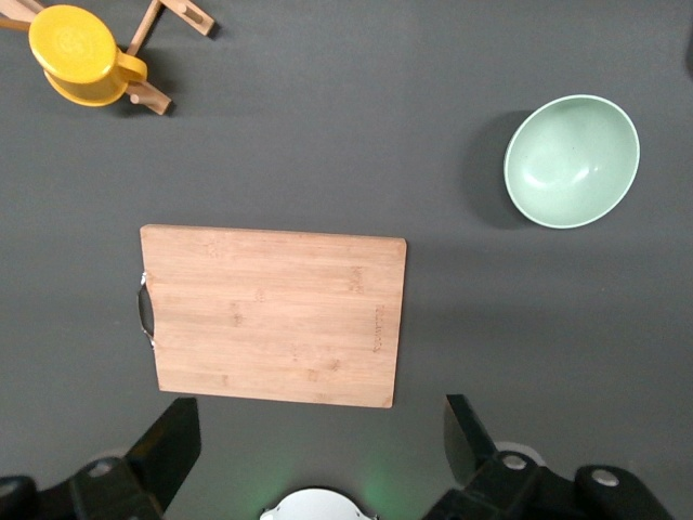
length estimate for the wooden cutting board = 34.5 cm
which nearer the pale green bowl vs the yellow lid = the yellow lid
